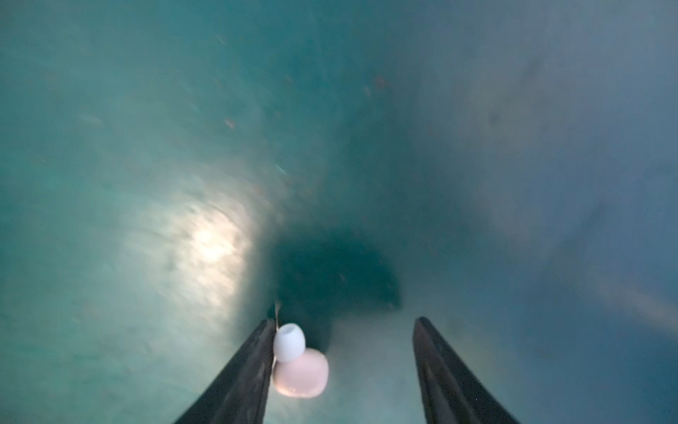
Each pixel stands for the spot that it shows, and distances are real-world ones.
What's the spatial distance between point <483, 280> and point <513, 384>? Tell me briefly.
=> As the crow flies, point <483, 280> to point <513, 384> is 59 millimetres.
Quick check: how far is point <129, 190> from point <589, 412>? Answer in a sentence.
=> Measured point to point, point <129, 190> and point <589, 412> are 246 millimetres apart.
camera to point <378, 394> distance pls
Answer in a sentence.
=> Relative to the camera, point <378, 394> sits at a depth of 109 millimetres.
Estimate depth: point <129, 190>. Tell me briefly.
=> The depth of point <129, 190> is 81 millimetres.
Say the depth of point <513, 384>. Tell me briefly.
=> Point <513, 384> is at a depth of 121 millimetres.
What's the spatial distance between point <423, 31> and point <172, 35>? Tell me briefly.
=> The estimated distance from point <172, 35> to point <423, 31> is 87 millimetres.
